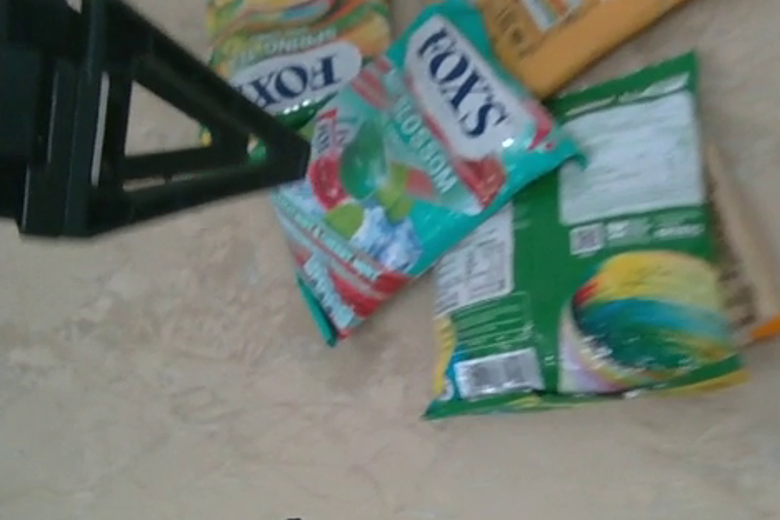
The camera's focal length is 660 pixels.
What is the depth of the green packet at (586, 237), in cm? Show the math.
Actual size ≈ 11.6 cm
Endpoints: (444, 258), (710, 219)
Apparent size = √((710 − 444)² + (258 − 219)²) = 269 px
Distance = focal length × actual size ÷ apparent size = 660 × 11.6 ÷ 269 = 28.5 cm
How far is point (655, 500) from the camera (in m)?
0.264
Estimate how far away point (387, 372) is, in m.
0.327
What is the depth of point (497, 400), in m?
0.275
